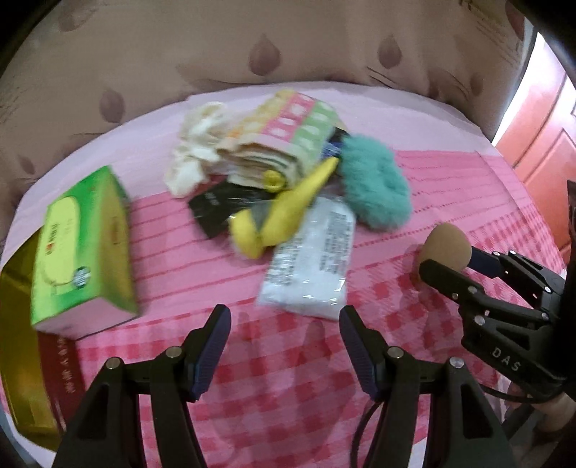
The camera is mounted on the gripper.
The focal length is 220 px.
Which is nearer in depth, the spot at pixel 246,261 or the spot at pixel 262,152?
the spot at pixel 262,152
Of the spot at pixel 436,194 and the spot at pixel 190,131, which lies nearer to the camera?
the spot at pixel 190,131
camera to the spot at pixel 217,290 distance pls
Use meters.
0.159m
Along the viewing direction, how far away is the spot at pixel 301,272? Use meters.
0.149m
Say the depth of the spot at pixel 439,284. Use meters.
0.125m
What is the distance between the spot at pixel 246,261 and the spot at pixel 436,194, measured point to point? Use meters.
0.224m
